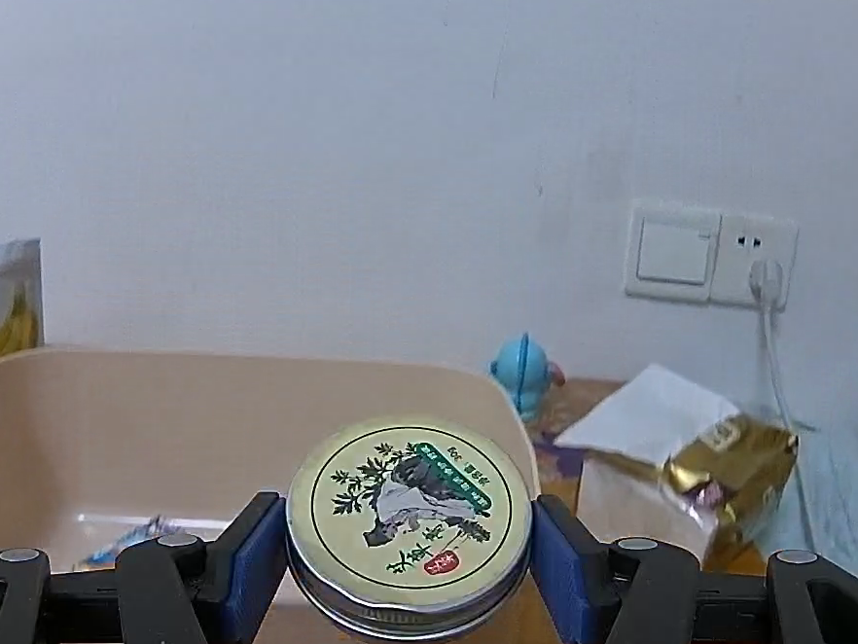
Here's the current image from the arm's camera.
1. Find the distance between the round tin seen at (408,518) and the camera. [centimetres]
13.1 cm
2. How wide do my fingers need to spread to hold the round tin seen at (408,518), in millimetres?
44 mm
